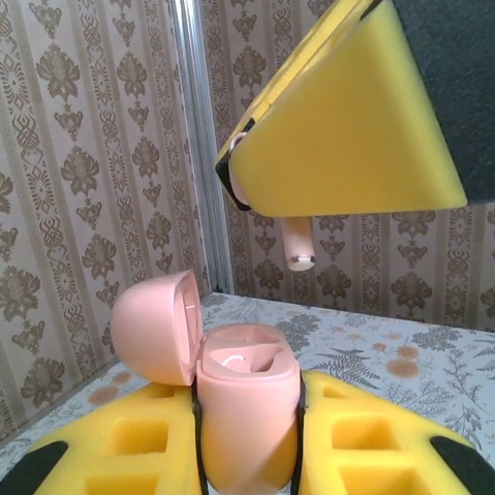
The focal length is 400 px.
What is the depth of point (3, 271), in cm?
50.8
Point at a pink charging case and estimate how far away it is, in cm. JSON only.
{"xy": [244, 365], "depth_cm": 8.2}
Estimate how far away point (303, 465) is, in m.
0.061
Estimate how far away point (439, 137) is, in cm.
6.4
